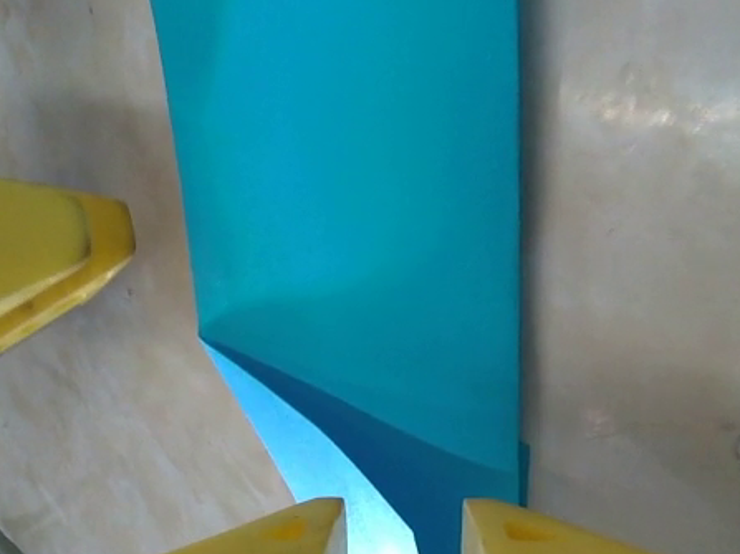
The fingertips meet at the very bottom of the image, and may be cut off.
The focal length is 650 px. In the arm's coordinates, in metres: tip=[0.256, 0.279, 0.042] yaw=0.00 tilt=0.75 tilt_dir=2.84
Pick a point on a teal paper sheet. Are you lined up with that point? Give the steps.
Teal paper sheet: pixel (336, 17)
Where the gripper would land if it went straight down: (518, 451)
Offset right in the image ≈ -0.042 m
Offset up in the image ≈ 0.077 m
Image right, in the arm's axes = (cos(yaw), sin(yaw)) = (cos(0.00), sin(0.00)) = (1.000, 0.000)
Image up, in the arm's axes = (-sin(yaw), cos(yaw)) = (0.000, 1.000)
Move = offset right × image right + offset up × image up = -0.042 × (1.000, 0.000) + 0.077 × (0.000, 1.000) = (-0.042, 0.077) m
New position = tip + move = (0.256, 0.279) + (-0.042, 0.077) = (0.214, 0.356) m
Length of the move = √((-0.042)² + 0.077²) = 0.088 m
Lined up (within 0.02 m)? 0.088 ≥ 0.02, so no
